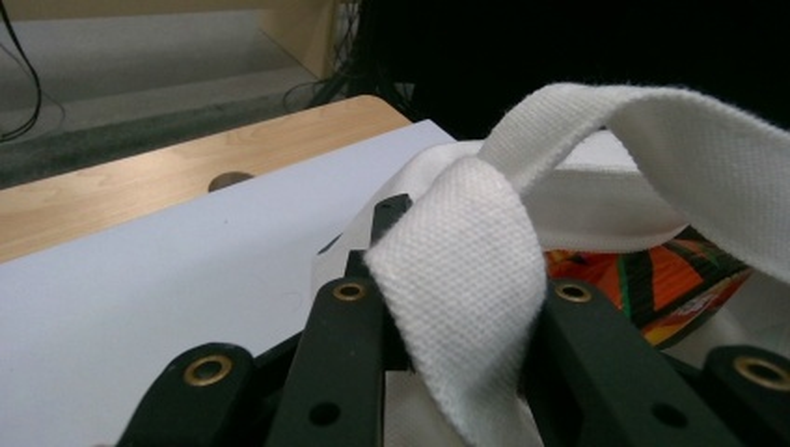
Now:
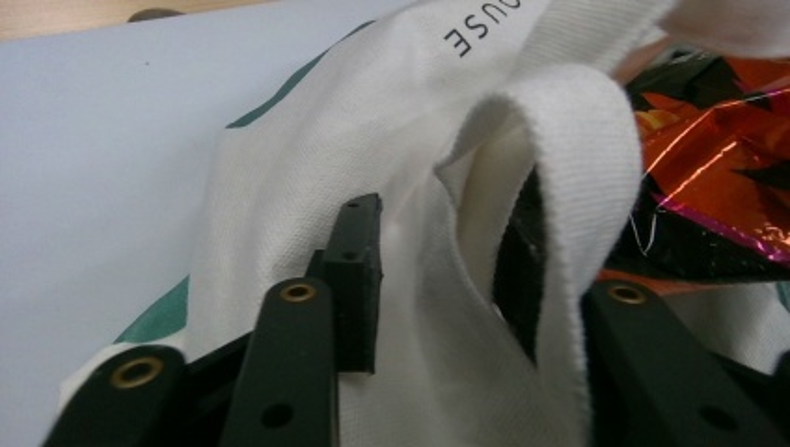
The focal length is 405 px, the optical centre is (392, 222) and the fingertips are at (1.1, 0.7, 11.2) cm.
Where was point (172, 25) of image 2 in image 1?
[243, 187]
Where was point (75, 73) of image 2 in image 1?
[176, 238]
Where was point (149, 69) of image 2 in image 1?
[230, 226]
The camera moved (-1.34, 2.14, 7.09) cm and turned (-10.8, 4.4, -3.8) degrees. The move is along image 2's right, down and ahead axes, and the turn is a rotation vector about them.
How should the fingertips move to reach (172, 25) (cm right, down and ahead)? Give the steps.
In image 1: (243, 187)
Lens distortion: small
Without the rotation = (243, 187) rotated by (10.8, -4.4, 3.8) degrees = (205, 94)
Parallax in y = 94 − 25 = 69 px
Pixels from centre = 94 − 222 = -128 px
Depth = (focal length × move down − pixels from centre × move ahead) / parallax = (405 × 2.14 − (-128) × 7.09) / 69 = (866.7 − (-907.52)) / 69 = 1774.22 / 69 = 25.7 cm
Right of the camera ≈ -14.1 cm
Down from the camera ≈ -12.7 cm
Offset = (right, down, depth) − fingertips = (-14.1, -12.7, 25.7) − (1.1, 0.7, 11.2) = (-15.2, -13.4, 14.5) cm
Between the fingers? no
